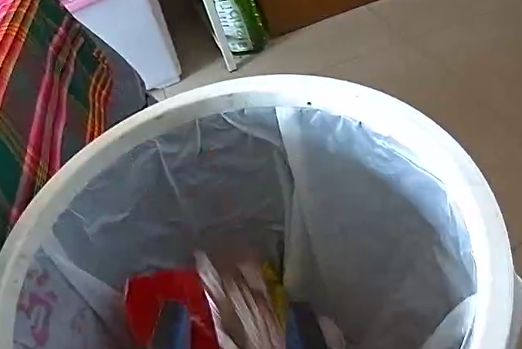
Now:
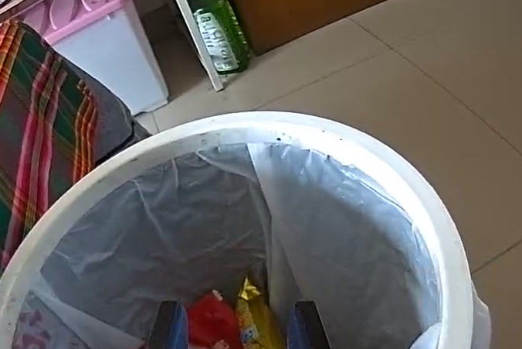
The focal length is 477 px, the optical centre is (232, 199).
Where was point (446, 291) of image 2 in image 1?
[485, 263]
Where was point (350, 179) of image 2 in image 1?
[381, 148]
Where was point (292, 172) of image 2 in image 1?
[320, 138]
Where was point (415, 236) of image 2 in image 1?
[450, 208]
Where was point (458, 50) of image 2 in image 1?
[474, 45]
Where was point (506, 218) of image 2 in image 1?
[517, 214]
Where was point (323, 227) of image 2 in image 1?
[348, 198]
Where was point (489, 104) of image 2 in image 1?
[504, 101]
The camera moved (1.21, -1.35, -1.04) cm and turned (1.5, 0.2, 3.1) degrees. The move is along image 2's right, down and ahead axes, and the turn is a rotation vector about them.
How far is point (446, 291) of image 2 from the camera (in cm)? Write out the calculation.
Match in image 1: (485, 263)
Lens distortion: too large to triangulate
Depth ≈ 16.7 cm
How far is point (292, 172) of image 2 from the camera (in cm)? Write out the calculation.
Match in image 1: (320, 138)
Lens distortion: small
With the camera's turn undone = (320, 138) rotated by (-1.5, -0.2, -3.1) degrees = (315, 146)
Shift in y = 146 - 172 = -26 px
Pixels from centre = 146 - 199 = -53 px
Depth = (focal length × move down - pixels from centre × move ahead) / shift = (477 × (-1.35) - (-53) × (-1.04)) / (-26) = (-643.95 - 55.12) / (-26) = -699.07 / (-26) = 26.9 cm
